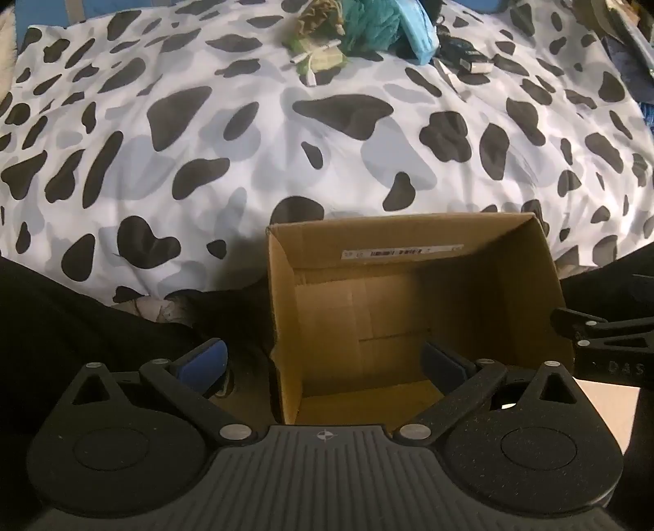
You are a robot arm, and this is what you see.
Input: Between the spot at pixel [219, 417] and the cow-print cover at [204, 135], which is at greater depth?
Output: The cow-print cover at [204, 135]
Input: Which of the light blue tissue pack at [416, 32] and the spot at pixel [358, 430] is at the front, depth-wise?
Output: The spot at pixel [358, 430]
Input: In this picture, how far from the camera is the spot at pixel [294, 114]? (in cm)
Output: 28.7 centimetres
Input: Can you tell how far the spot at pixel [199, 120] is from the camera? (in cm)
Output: 27.8 centimetres
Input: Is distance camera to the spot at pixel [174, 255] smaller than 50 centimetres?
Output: Yes
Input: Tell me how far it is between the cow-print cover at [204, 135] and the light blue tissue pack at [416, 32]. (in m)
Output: 0.314 metres
